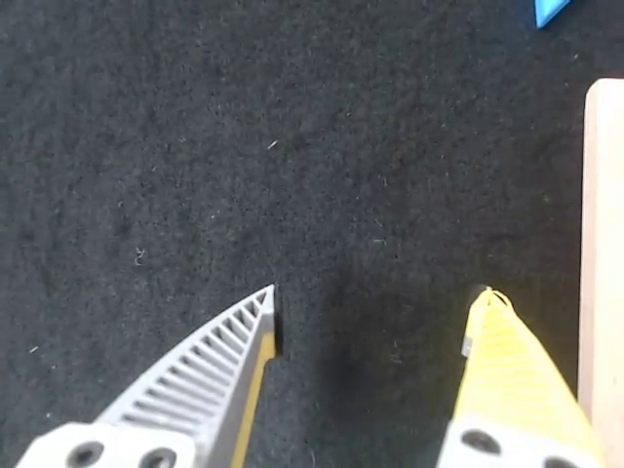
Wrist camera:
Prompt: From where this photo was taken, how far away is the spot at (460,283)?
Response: 5.6 inches.

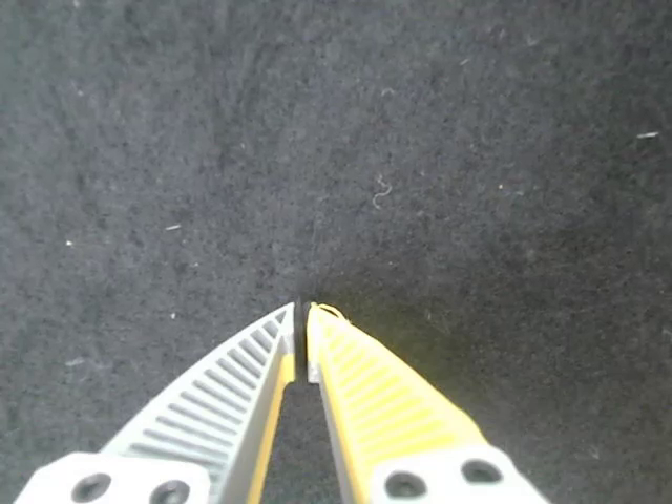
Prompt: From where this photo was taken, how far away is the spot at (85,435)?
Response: 5.4 inches.

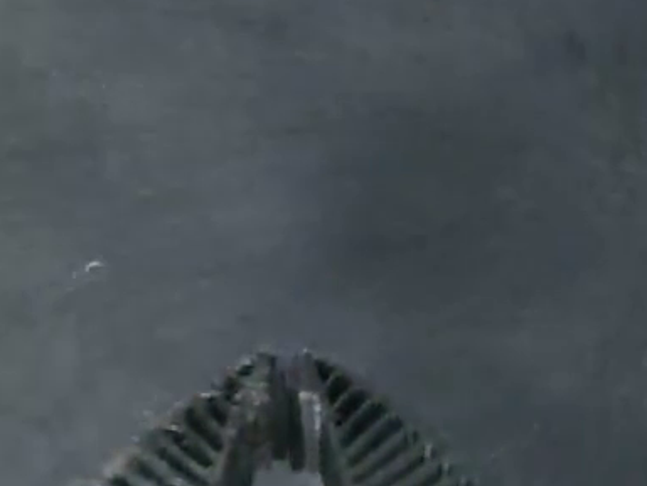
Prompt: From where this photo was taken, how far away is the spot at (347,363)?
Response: 5.8 inches.

